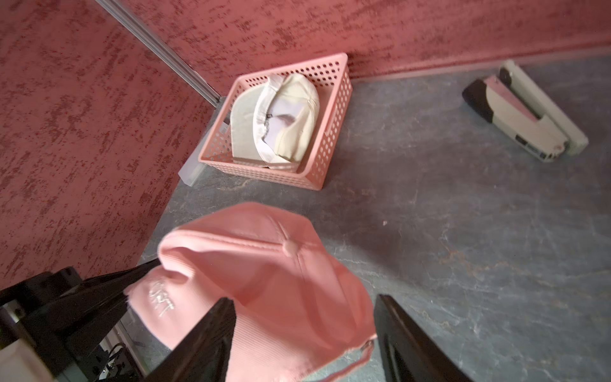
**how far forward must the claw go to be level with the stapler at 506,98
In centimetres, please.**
Still 26.1 centimeters.

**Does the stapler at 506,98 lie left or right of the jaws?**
The answer is right.

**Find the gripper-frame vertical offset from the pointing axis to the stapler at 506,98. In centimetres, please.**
Move 5.7 centimeters up.

